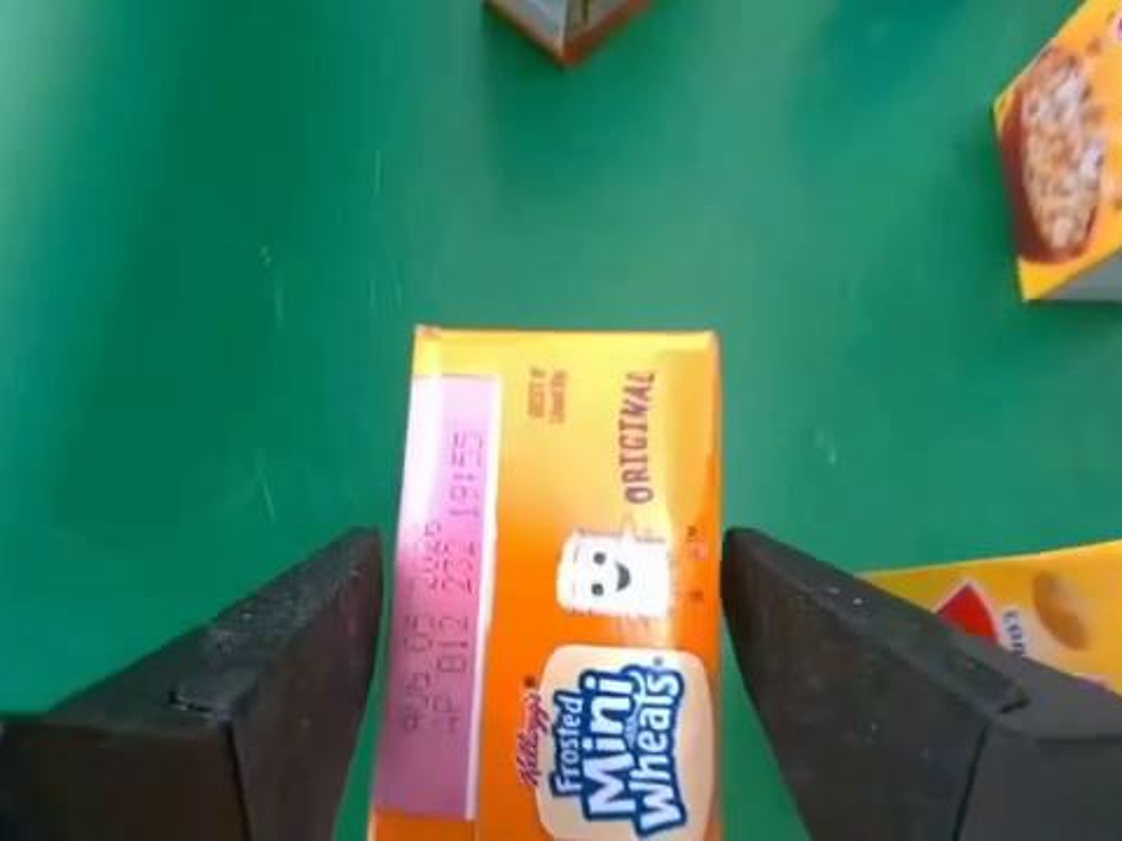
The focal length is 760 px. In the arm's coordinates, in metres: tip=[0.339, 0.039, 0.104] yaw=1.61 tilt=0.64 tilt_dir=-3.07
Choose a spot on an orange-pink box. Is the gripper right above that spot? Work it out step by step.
Orange-pink box: pixel (564, 594)
Spot straight below the gripper: (555, 559)
Offset right in the picture ≈ 0.001 m
Offset up in the picture ≈ -0.006 m
Picture right, in the arm's axes = (cos(yaw), sin(yaw)) = (cos(1.61), sin(1.61)) = (-0.039, 0.999)
Picture up, in the arm's axes = (-sin(yaw), cos(yaw)) = (-0.999, -0.039)
Move = offset right × picture right + offset up × picture up = 0.001 × (-0.039, 0.999) + (-0.006) × (-0.999, -0.039) = (0.006, 0.001) m
New position = tip + move = (0.339, 0.039) + (0.006, 0.001) = (0.345, 0.040) m
Length of the move = √(0.006² + 0.001²) = 0.006 m
Lined up (within 0.02 m)? 0.006 < 0.02, so yes
